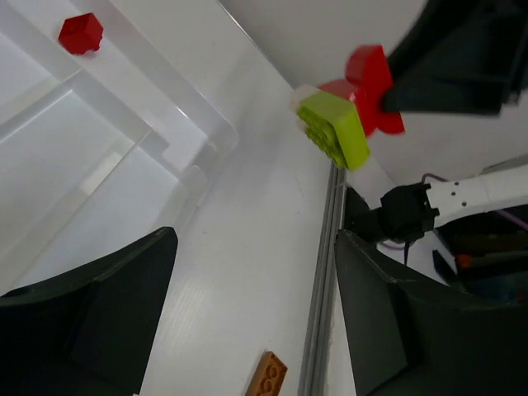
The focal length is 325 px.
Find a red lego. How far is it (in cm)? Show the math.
Location: (81, 33)
Edges: (75, 16), (85, 53)
Apparent span = sqrt((85 - 75)^2 + (53 - 16)^2) = 38 px
True span: about 3.7 cm
Depth = focal length * true span / apparent span = 325 * 3.7 / 38 = 31.6 cm
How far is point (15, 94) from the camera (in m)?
0.276
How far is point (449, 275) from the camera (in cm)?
93.7
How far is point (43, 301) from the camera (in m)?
0.067
